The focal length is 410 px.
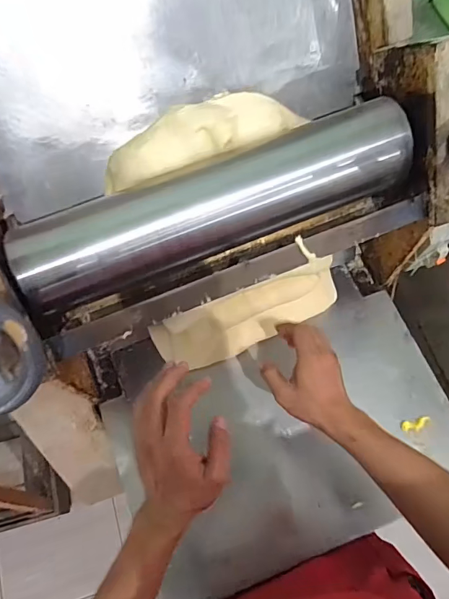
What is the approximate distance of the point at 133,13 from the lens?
519 mm

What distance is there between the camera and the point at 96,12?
0.511 metres

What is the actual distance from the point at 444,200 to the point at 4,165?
0.552 metres

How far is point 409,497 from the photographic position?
42.3cm

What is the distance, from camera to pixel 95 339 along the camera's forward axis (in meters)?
0.490

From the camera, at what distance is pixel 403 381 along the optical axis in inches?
27.63

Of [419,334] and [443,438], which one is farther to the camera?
[419,334]

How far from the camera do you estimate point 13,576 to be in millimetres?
1331

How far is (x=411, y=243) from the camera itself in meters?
0.625

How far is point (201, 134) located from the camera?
51.4 cm

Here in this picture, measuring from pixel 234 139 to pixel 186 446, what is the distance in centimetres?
36.6

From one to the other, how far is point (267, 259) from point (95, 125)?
0.281 m

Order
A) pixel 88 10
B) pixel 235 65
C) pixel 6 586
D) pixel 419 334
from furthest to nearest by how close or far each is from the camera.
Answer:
pixel 6 586, pixel 419 334, pixel 235 65, pixel 88 10

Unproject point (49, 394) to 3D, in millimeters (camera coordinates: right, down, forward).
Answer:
(-286, 162, 671)

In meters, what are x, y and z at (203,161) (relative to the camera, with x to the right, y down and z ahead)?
(-0.025, -0.167, 0.531)

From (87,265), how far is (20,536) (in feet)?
4.501

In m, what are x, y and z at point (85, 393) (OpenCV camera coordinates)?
(-0.214, 0.150, 0.630)

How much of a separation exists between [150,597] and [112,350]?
44.1 centimetres

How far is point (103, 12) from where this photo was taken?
0.512 meters

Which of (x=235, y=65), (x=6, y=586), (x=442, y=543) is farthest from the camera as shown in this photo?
(x=6, y=586)

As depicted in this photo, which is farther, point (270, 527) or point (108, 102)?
point (270, 527)

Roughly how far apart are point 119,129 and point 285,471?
63.1 centimetres
